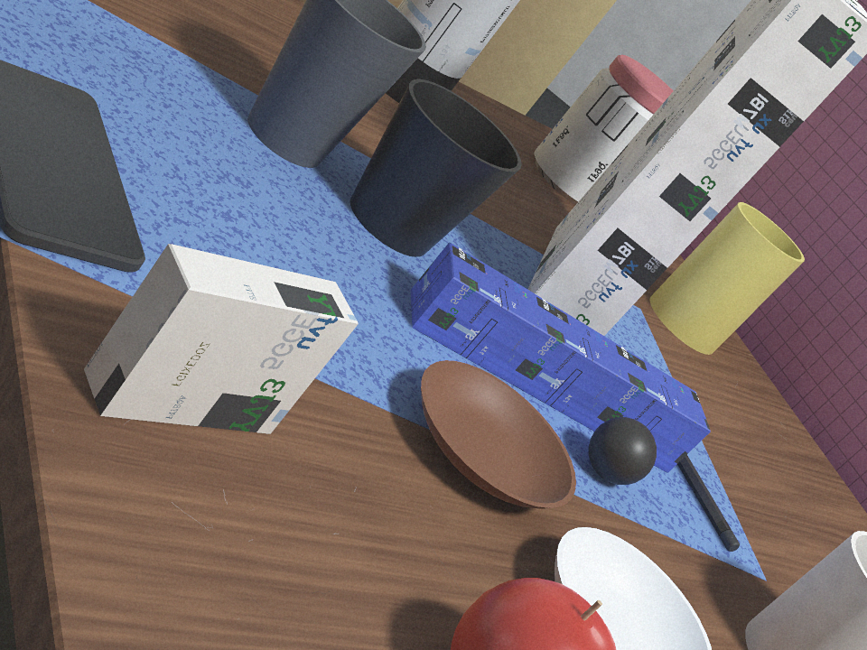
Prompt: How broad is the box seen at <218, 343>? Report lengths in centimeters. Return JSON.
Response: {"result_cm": 9.0}

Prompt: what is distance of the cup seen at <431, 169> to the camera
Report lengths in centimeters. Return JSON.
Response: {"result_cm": 72.4}

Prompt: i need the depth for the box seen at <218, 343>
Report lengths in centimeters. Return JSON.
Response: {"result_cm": 47.7}

